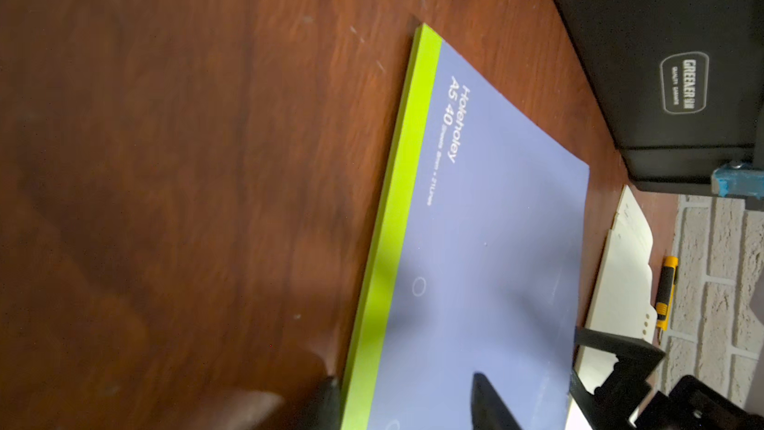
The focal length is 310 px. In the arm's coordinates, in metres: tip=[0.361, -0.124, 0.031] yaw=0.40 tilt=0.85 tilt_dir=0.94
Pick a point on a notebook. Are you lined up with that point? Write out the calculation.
Notebook: pixel (468, 297)
Going straight down, the gripper lands at: (384, 370)
Error right in the image ≈ 0.047 m
Error up in the image ≈ 0.012 m
Image right, in the arm's axes = (cos(yaw), sin(yaw)) = (cos(0.40), sin(0.40)) = (0.921, 0.389)
Image up, in the arm's axes = (-sin(yaw), cos(yaw)) = (-0.389, 0.921)
Move = error right · image right + error up · image up = 0.047 · (0.921, 0.389) + 0.012 · (-0.389, 0.921) = (0.039, 0.029) m
New position = tip + move = (0.361, -0.124) + (0.039, 0.029) = (0.400, -0.095) m
Distance to move = √(0.039² + 0.029²) = 0.049 m
Lined up (within 0.02 m)? 0.049 ≥ 0.02, so no
